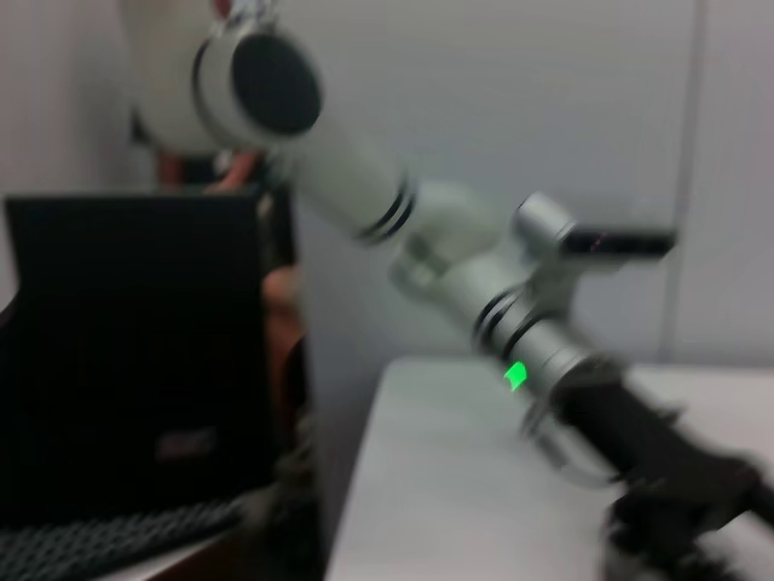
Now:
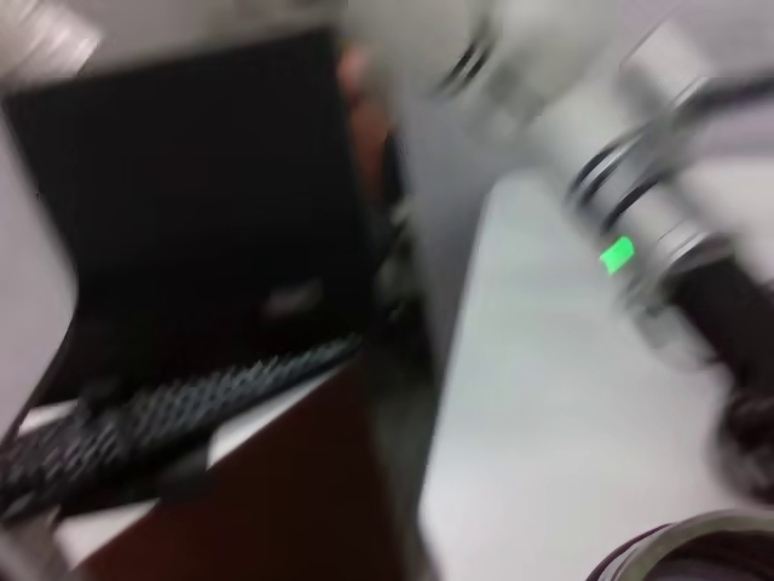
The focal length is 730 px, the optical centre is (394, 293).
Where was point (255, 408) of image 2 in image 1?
[121, 571]
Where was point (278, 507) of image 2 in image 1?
out of view
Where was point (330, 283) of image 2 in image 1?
[229, 428]
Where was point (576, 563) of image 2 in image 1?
out of view
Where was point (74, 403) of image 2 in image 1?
out of view
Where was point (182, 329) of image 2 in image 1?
[64, 462]
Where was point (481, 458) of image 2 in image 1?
out of view
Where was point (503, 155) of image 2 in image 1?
[406, 330]
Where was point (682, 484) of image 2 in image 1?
out of view
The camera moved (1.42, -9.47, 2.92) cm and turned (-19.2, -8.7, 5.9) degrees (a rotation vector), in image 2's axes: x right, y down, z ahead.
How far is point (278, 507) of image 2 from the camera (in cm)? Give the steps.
Match in image 1: out of view, so can't triangulate
Depth by eye ≈ 88.3 cm
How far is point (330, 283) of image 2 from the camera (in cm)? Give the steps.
Match in image 1: (229, 428)
Lens distortion: small
With the camera's turn undone = (229, 428) rotated by (19.2, 8.7, -5.9) degrees = (346, 191)
Shift in y = 191 − 283 = -92 px
Pixels from centre = 191 − 293 = -102 px
Depth = (focal length × move down − pixels from centre × move ahead) / shift = (730 × (-9.47) − (-102) × 2.92) / (-92) = (-6913.1 − (-297.84)) / (-92) = -6615.26 / (-92) = 71.9 cm
